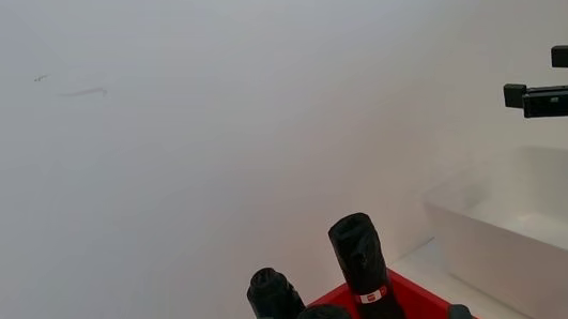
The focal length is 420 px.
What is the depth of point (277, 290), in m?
0.355
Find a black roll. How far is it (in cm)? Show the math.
Pixel: (353, 236)
Endpoints: (352, 293), (388, 279)
Size in the image = sqrt((388 - 352)^2 + (293 - 279)^2) = 39 px
Real size ≈ 3.8 cm
Depth = focal length * real size / size in the image = 420 * 3.8 / 39 = 40.9 cm
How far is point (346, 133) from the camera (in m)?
0.561
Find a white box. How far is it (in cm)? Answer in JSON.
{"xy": [519, 219], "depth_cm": 62.5}
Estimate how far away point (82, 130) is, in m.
0.418
